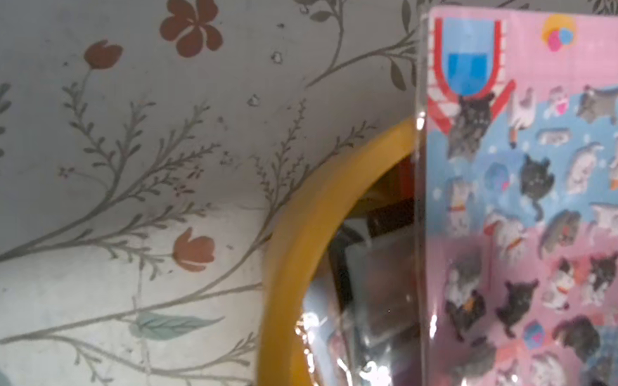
distance camera the surface at (488, 121)
Roughly is fine. Don't use digits.
=> eighty-nine millimetres
Compute the norm of the vector from the top pink-and-blue cat sheet located at (574, 194) to the surface at (497, 297). Roughly is fine. Don't use digits.
=> twenty-eight millimetres
How much distance separates the camera from the top pink-and-blue cat sheet located at (574, 194)? Roughly is fine. Don't use digits.
=> ninety-eight millimetres
Who is nearer to the camera, the surface at (134, 116) or the surface at (497, 297)?
=> the surface at (497, 297)
Find the distance between the surface at (95, 40) and the camera. Roughly is fine. Don't use digits.
=> one hundred thirty-six millimetres
distance from camera to the surface at (147, 278)? Roughly is fine. Don't use digits.
=> one hundred forty-eight millimetres
Can you tell how far the surface at (181, 178) is from the camera? Roughly is fine. Don't use digits.
=> one hundred forty-six millimetres
Depth to the surface at (216, 296), please. Roughly is fine. Don't use digits.
=> one hundred fifty-three millimetres
